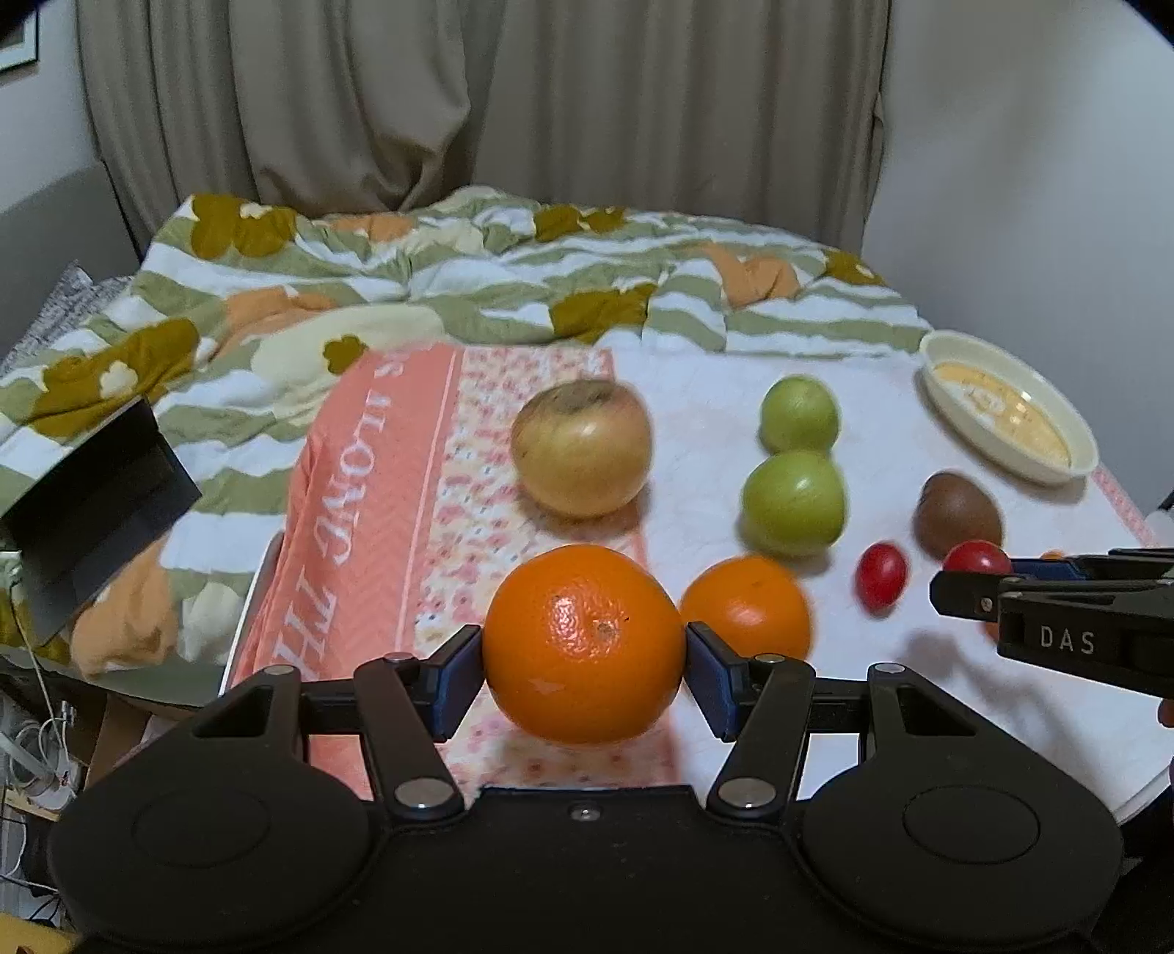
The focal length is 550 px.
Q1. Sweeping the brown fruit at 955,511 closer to the orange at 585,637: fingers go on which side of the brown fruit at 955,511, left or right, in the camera view?
A1. right

Q2. In a mirror-image copy of this picture, where would the orange at 585,637 be relative to the brown fruit at 955,511: right or left?
A2. right

Q3. If the camera moved only as far as the orange at 585,637 is away, would it still fall short of the brown fruit at 955,511?
A3. yes

